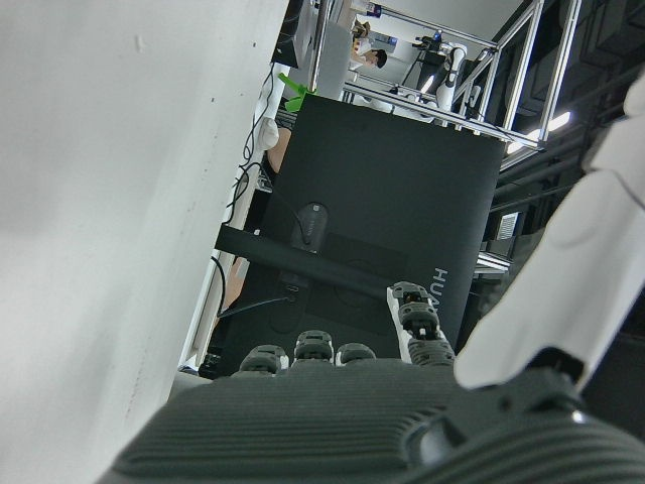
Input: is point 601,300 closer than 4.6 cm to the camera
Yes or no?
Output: No.
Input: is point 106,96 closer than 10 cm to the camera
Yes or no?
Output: No.
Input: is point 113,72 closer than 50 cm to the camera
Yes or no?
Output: Yes.
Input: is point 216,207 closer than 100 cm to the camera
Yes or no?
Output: Yes.
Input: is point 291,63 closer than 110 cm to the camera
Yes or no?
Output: Yes.
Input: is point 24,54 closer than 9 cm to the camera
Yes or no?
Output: No.
